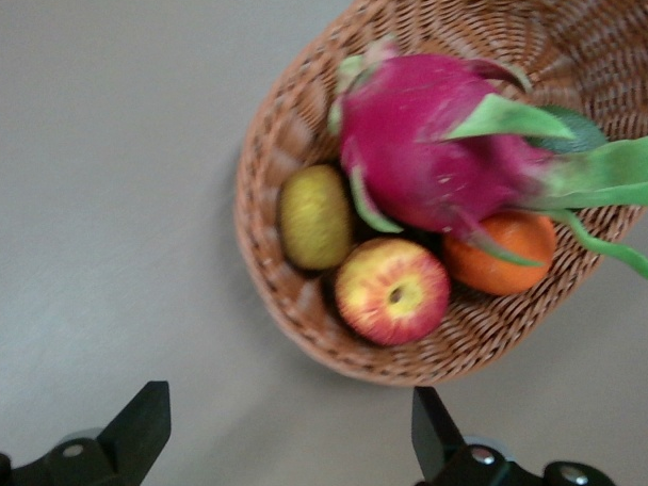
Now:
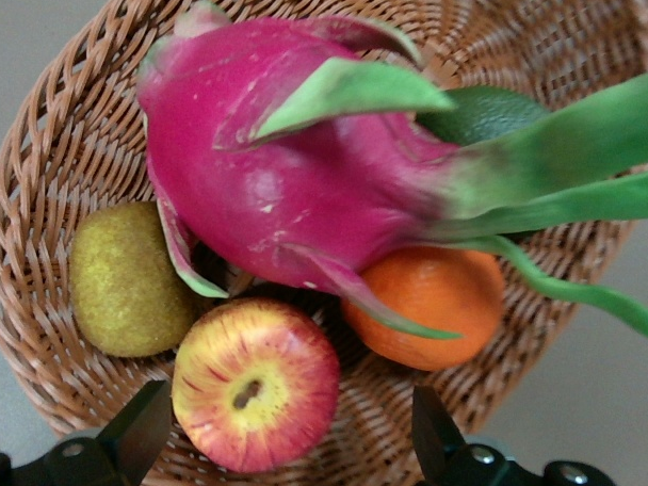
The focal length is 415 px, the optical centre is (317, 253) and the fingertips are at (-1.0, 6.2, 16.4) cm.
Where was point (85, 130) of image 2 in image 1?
[295, 114]
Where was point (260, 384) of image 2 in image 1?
[401, 291]
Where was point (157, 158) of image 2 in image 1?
[363, 141]
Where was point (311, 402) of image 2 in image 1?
[436, 303]
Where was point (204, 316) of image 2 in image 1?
[359, 247]
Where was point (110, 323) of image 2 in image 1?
[314, 243]
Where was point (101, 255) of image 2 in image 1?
[312, 199]
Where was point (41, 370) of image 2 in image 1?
[267, 267]
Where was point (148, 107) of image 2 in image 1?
[357, 107]
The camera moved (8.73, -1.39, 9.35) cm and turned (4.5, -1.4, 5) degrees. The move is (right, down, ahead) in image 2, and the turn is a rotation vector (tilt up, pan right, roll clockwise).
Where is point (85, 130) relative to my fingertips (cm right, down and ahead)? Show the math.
In image 1: (295, 114)
Lens distortion: small
Without the rotation = (295, 114) rotated by (-4.5, 1.4, -5) degrees = (295, 151)
Shift in x = 295 - 85 = 210 px
Pixels from centre = 295 - 317 = -22 px
Depth = (focal length * move right - pixels from centre * move ahead) / shift = (415 * 8.73 - (-22) * 9.35) / 210 = (3622.95 - (-205.7)) / 210 = 3828.65 / 210 = 18.2 cm
Right of the camera = (x - centre x) * depth / focal length = (85 - 317) * 18.2 / 415 = -10.2 cm
Down from the camera = (y - centre y) * depth / focal length = (130 - 253) * 18.2 / 415 = -5.4 cm
From the fingertips = (right, down, depth) - fingertips = (-10.2, -5.4, 18.2) - (-1.0, 6.2, 16.4) = (-9.2, -11.6, 1.8) cm
Is that point where the fingertips would close? no
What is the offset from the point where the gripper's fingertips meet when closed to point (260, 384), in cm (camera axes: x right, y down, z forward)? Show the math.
In image 1: (401, 291)
Lens distortion: small
Without the rotation = (401, 291) rotated by (-4.5, 1.4, -5) degrees = (417, 316)
Shift in x = 417 - 260 = 157 px
Pixels from centre = 417 - 317 = 100 px
Depth = (focal length * move right - pixels from centre * move ahead) / shift = (415 * 8.73 - 100 * 9.35) / 157 = (3622.95 - 935) / 157 = 2687.95 / 157 = 17.1 cm
Right of the camera = (x - centre x) * depth / focal length = (260 - 317) * 17.1 / 415 = -2.3 cm
Down from the camera = (y - centre y) * depth / focal length = (384 - 253) * 17.1 / 415 = 5.4 cm
From the fingertips = (right, down, depth) - fingertips = (-2.3, 5.4, 17.1) - (-1.0, 6.2, 16.4) = (-1.3, -0.8, 0.7) cm
Is that point where the fingertips would close? maybe
